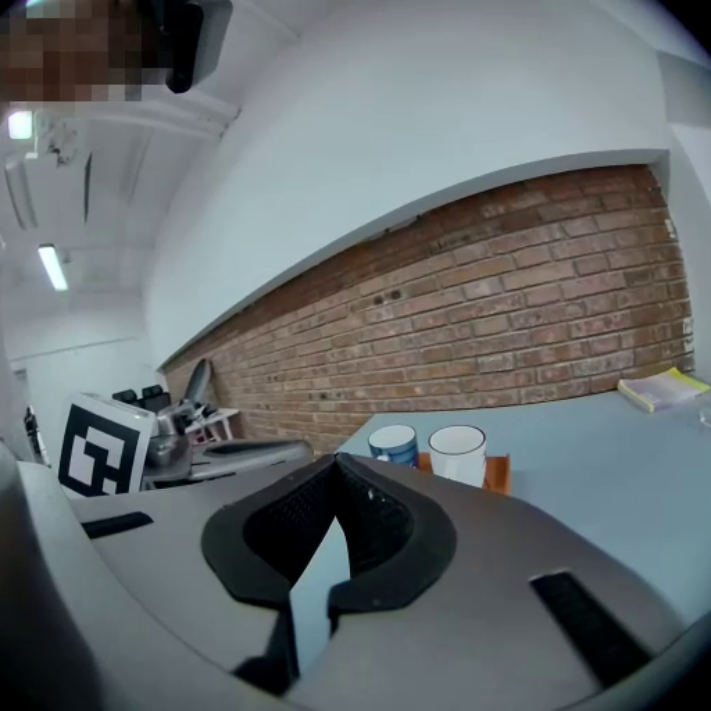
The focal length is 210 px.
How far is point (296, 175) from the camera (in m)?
0.686
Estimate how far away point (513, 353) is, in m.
0.521
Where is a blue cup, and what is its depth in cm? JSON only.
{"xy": [392, 446], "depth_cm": 29.2}
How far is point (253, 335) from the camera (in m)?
1.246
